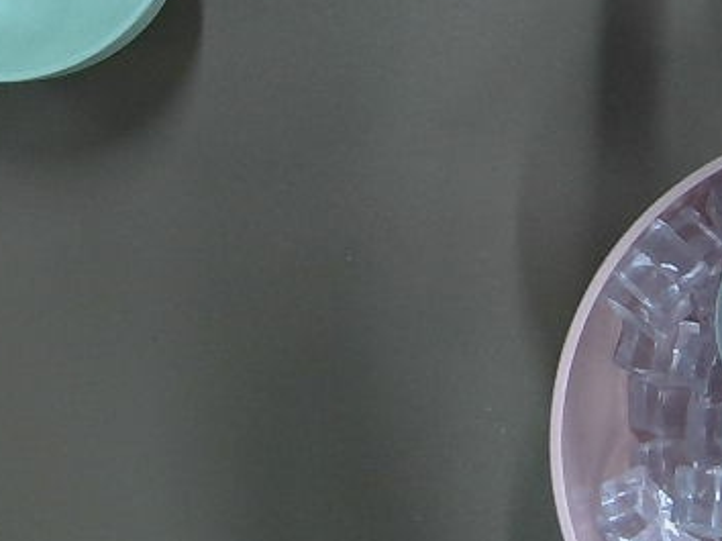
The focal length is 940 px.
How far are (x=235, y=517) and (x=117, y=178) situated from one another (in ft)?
0.485

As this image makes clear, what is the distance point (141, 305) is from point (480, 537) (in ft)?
0.550

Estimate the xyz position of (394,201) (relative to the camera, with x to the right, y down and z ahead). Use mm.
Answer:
(14, -29, 388)

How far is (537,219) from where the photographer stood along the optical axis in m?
0.384

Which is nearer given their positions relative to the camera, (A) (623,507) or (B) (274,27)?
(A) (623,507)

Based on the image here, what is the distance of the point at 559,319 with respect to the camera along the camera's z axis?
0.384 m

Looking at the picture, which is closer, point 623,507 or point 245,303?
point 623,507

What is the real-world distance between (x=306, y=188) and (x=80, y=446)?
141 mm

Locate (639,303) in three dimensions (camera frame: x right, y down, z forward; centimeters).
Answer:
(9.7, 1.1, 32.6)

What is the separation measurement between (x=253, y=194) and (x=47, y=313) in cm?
9.9

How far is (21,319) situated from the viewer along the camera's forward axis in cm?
40.1

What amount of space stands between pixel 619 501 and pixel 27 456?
0.238 meters

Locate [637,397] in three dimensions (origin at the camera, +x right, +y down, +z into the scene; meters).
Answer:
(0.106, 0.048, 0.363)

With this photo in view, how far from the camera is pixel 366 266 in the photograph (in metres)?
0.390

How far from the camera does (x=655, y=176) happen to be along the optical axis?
379mm

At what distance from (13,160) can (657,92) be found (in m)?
0.270

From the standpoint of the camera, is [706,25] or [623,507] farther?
[706,25]

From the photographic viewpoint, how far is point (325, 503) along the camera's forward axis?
0.394m

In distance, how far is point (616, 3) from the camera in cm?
37.8

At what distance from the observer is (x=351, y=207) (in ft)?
1.278

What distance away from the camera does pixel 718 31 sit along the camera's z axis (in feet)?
1.233
